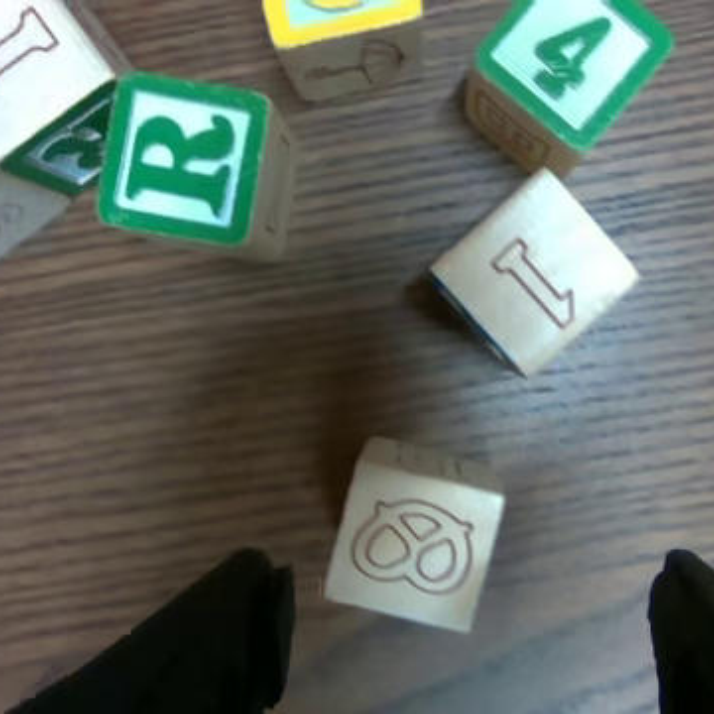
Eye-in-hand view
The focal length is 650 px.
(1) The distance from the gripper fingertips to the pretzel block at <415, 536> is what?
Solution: Estimated at 31 mm.
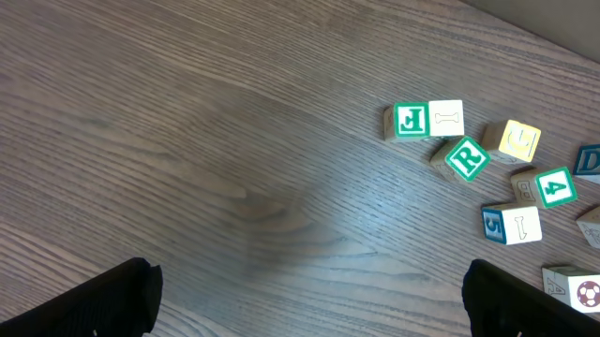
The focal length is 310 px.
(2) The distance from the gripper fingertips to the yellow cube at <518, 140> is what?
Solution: Estimated at 255 mm.
